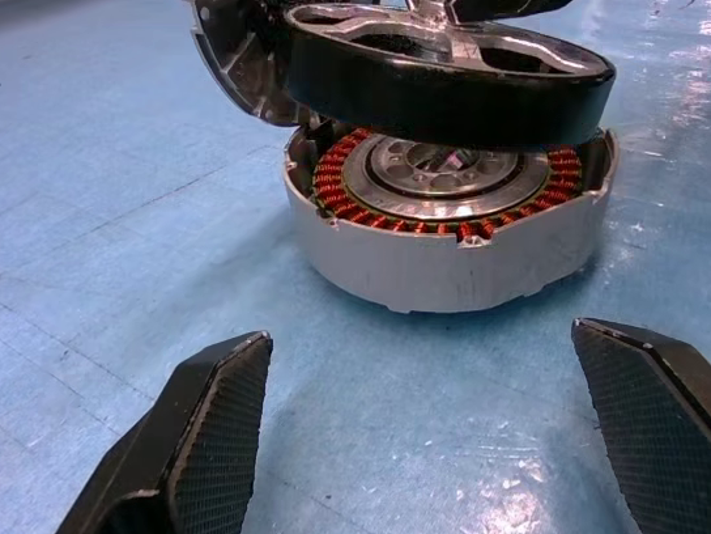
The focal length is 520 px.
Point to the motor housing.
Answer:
[450, 233]

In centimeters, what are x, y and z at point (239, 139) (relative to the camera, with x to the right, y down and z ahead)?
(-5.1, -5.7, 23.3)

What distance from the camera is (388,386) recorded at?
12.3 cm

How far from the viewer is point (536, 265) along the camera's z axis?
12.0 cm

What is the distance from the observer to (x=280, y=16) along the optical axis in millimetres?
142

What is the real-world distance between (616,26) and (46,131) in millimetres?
324

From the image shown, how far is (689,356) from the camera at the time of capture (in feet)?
0.25

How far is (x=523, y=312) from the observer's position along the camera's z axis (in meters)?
0.14

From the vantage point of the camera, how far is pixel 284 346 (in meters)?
0.14

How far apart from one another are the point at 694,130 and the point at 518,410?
15.9 centimetres

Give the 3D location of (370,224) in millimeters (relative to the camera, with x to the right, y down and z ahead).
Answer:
(4, -10, 129)

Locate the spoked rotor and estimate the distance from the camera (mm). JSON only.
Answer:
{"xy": [445, 80], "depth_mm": 92}

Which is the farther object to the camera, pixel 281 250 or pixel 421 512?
pixel 281 250

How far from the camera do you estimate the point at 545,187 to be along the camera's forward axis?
5.25 inches

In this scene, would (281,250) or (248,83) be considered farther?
(281,250)

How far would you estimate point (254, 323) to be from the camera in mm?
143

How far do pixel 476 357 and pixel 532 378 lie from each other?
0.046ft

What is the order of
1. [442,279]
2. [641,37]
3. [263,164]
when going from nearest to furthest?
[442,279] → [263,164] → [641,37]

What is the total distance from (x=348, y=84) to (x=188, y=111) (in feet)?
0.61
